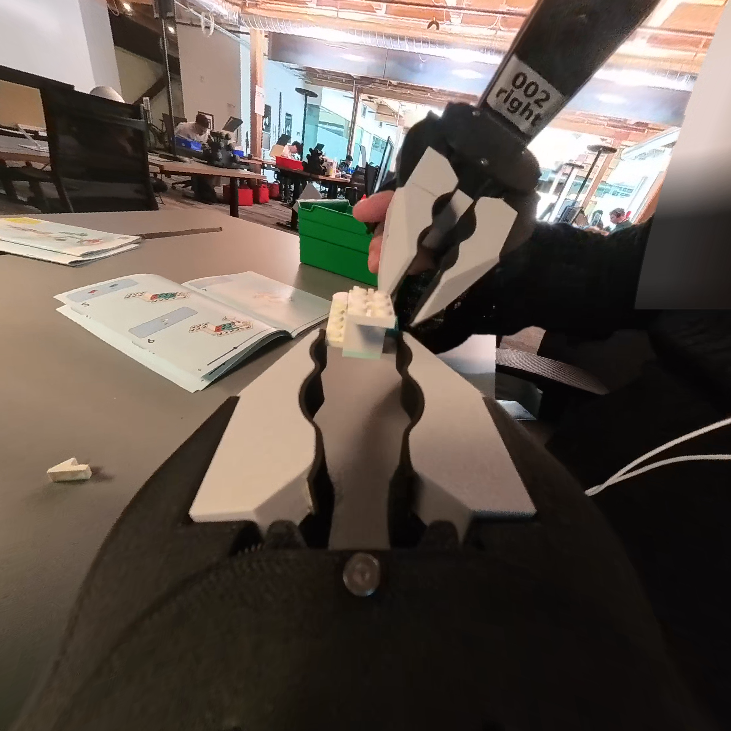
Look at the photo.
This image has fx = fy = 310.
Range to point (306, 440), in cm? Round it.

Relative to the camera, point (306, 440) sits at a depth of 8 cm.

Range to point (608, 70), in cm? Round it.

Relative to the camera, point (608, 70) sits at a depth of 403 cm.

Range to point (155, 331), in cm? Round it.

Relative to the camera, point (155, 331) sits at a depth of 26 cm.

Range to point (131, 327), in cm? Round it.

Relative to the camera, point (131, 327) sits at a depth of 26 cm.

